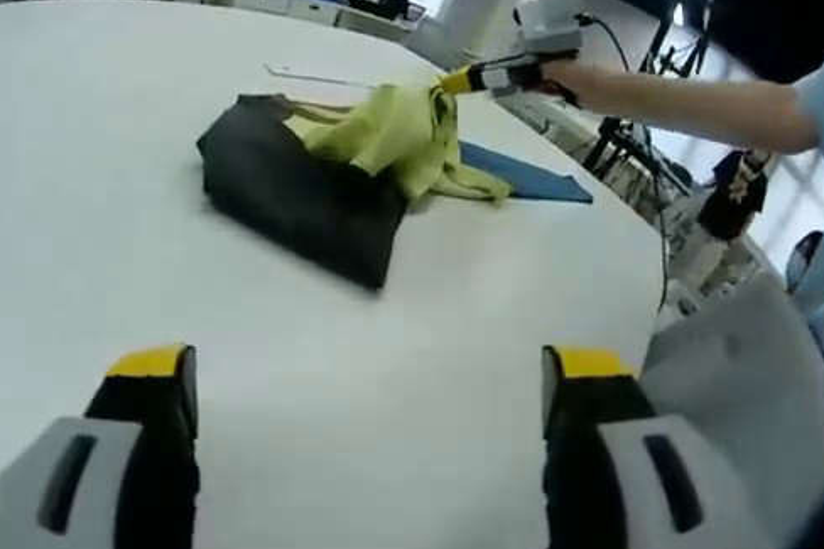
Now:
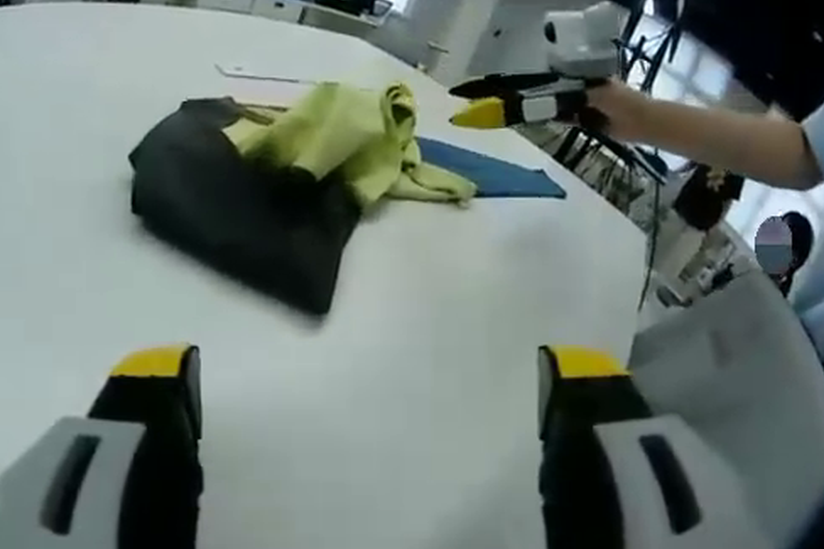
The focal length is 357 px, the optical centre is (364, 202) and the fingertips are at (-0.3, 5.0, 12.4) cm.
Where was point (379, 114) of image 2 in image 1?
[427, 118]
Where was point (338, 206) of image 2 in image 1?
[391, 199]
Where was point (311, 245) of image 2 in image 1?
[368, 232]
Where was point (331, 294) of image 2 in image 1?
[385, 276]
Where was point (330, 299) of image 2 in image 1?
[384, 280]
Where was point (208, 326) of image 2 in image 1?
[276, 303]
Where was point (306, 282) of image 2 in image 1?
[364, 264]
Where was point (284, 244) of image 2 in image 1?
[345, 230]
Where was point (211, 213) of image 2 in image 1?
[282, 201]
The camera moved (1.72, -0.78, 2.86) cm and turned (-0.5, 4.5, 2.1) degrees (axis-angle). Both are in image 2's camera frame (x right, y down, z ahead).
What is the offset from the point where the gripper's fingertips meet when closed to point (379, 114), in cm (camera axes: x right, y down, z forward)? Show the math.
In image 1: (427, 118)
Lens distortion: too large to triangulate
Depth: about 31.9 cm
Right of the camera: about 1.3 cm
Down from the camera: about -8.1 cm
From the fingertips = (right, down, depth) - fingertips = (1.3, -8.1, 31.9) - (-0.3, 5.0, 12.4) = (1.6, -13.1, 19.5) cm
Between the fingers? no
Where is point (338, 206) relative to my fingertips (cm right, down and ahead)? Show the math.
In image 1: (391, 199)
Lens distortion: small
Corrected for the turn = (391, 199) rotated by (0.5, -4.5, -2.1) degrees = (363, 195)
Shift in x = 363 - 338 = 25 px
Pixels from centre = 363 - 364 = -1 px
Depth = (focal length * move right - pixels from centre * move ahead) / shift = (357 * 1.72 - (-1) * 2.86) / 25 = (614.04 - (-2.86)) / 25 = 616.9 / 25 = 24.7 cm
Right of the camera = (x - centre x) * depth / focal length = (338 - 364) * 24.7 / 357 = -1.8 cm
Down from the camera = (y - centre y) * depth / focal length = (206 - 202) * 24.7 / 357 = 0.3 cm
From the fingertips = (right, down, depth) - fingertips = (-1.8, 0.3, 24.7) - (-0.3, 5.0, 12.4) = (-1.5, -4.7, 12.3) cm
Between the fingers? no
